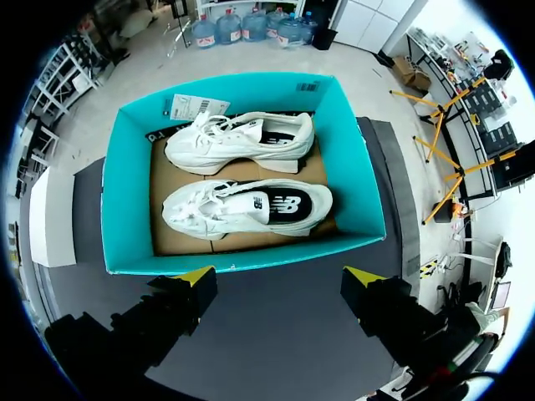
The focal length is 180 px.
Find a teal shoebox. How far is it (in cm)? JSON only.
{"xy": [247, 92], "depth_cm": 26.2}
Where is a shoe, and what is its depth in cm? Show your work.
Pixel: (209, 209)
Endpoints: (247, 182), (247, 232)
Span in the image = 232 - 182 = 50 px
True span ~ 6.9 cm
Distance from the camera = focal length * true span / span in the image = 180 * 6.9 / 50 = 24.8 cm
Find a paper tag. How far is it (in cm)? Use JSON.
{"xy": [186, 106], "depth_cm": 25.2}
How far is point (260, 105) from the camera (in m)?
0.306
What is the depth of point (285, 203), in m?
0.298
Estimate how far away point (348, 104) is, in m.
0.228
